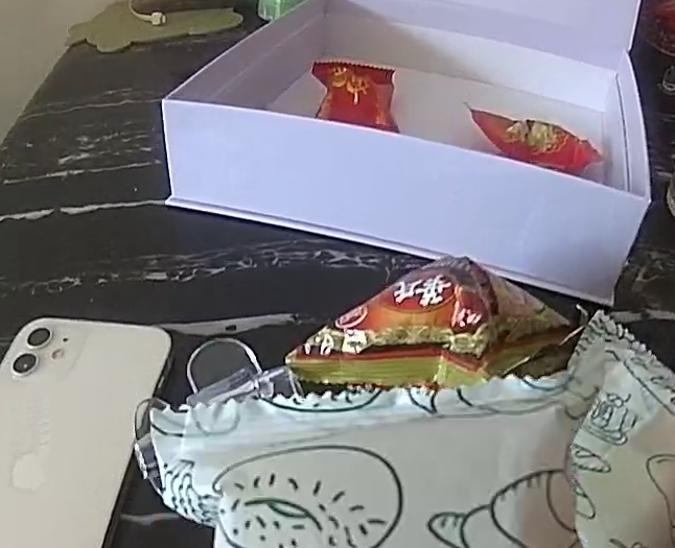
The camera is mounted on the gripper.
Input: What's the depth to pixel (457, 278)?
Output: around 201 mm
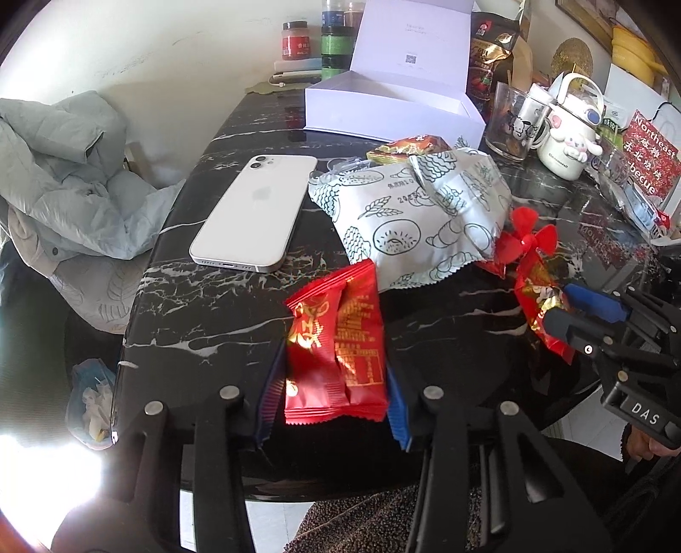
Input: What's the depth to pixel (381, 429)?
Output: around 109 mm
